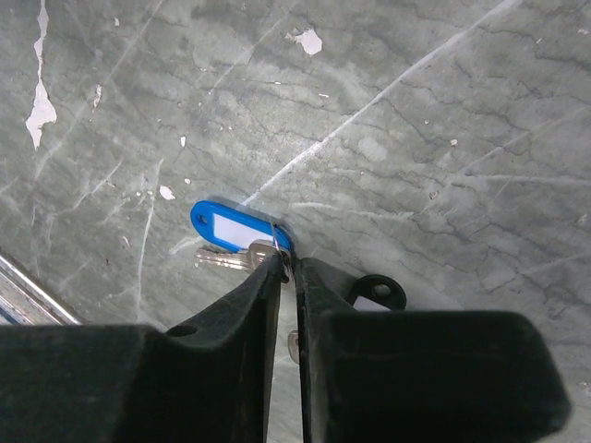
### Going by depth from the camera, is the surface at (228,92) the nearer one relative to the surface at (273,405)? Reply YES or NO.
YES.

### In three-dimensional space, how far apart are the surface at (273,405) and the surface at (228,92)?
16.3 centimeters.

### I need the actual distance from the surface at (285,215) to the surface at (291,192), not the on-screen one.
1.1 centimeters.

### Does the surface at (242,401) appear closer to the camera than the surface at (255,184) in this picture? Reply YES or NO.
YES.

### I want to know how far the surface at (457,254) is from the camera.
12.5 centimeters.

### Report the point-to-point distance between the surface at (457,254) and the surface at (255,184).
8.0 centimeters.

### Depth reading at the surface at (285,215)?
14.7 centimeters.

